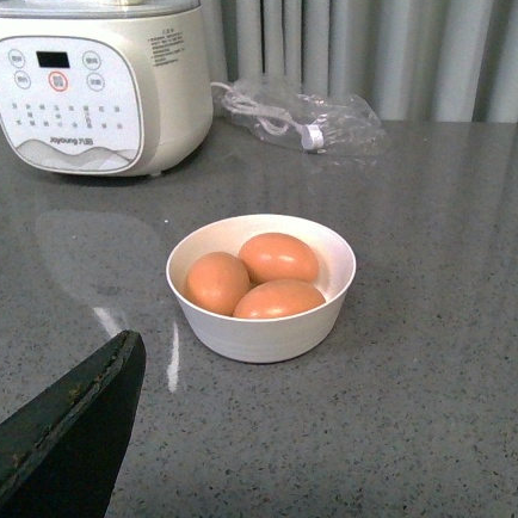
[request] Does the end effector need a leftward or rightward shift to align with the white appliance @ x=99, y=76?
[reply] Left
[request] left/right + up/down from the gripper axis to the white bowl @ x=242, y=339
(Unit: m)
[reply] Left by 0.034 meters / down by 0.111 meters
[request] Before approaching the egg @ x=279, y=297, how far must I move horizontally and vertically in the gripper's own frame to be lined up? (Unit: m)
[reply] Left by 0.014 meters / down by 0.097 meters
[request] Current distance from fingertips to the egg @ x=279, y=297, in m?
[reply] 0.174 meters
